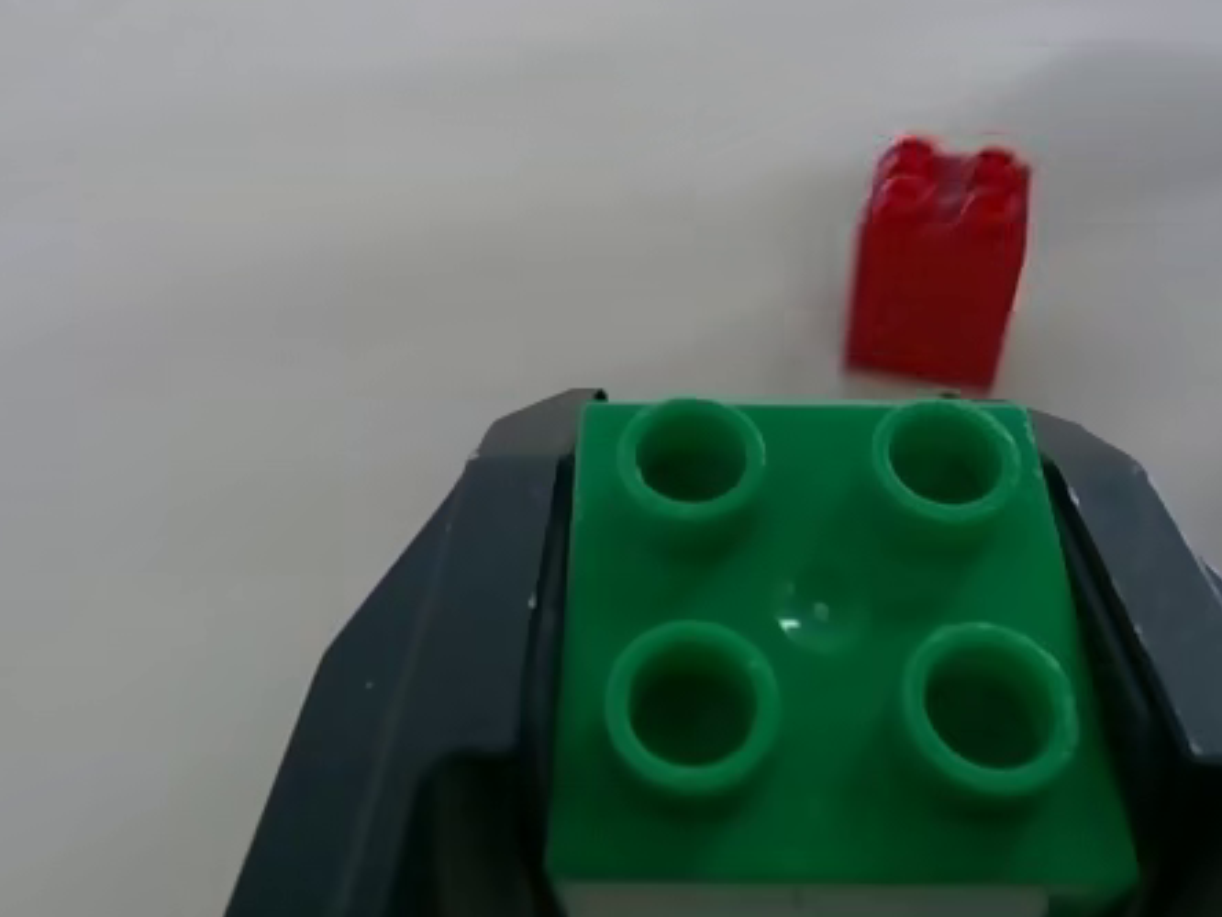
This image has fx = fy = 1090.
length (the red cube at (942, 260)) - 4.8 centimeters
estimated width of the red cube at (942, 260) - 3.3 centimeters
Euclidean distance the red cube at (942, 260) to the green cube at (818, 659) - 15.7 centimeters
